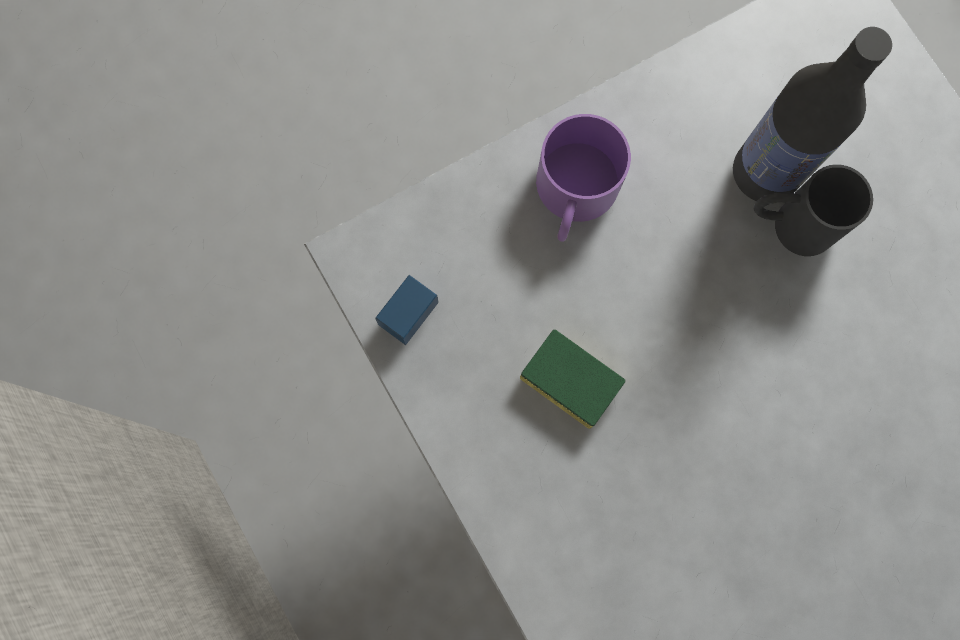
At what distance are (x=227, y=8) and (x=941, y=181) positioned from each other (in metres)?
1.332

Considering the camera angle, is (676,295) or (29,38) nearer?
(676,295)

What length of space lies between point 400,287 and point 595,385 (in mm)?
224

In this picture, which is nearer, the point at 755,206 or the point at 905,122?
the point at 755,206

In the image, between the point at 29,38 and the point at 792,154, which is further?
the point at 29,38

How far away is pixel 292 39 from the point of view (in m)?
1.899

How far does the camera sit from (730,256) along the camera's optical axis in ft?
3.611

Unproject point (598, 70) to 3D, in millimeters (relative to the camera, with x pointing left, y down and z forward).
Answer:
(-220, -464, 1893)

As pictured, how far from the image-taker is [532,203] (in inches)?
43.70

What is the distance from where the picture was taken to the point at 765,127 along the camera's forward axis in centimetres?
99.7

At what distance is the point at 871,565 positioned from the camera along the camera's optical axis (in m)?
1.038

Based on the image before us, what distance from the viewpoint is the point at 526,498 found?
104.7 centimetres

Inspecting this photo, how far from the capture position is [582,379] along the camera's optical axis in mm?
1040

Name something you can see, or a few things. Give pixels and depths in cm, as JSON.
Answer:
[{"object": "bottle", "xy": [809, 119], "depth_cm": 91.9}, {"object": "sponge", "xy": [572, 379], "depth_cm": 103.9}]

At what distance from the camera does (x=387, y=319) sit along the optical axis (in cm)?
104.3

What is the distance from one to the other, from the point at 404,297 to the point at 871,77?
0.583 m

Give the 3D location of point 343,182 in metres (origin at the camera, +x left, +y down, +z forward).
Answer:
(0.247, -0.249, 1.844)

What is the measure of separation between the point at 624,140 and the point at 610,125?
0.86 inches
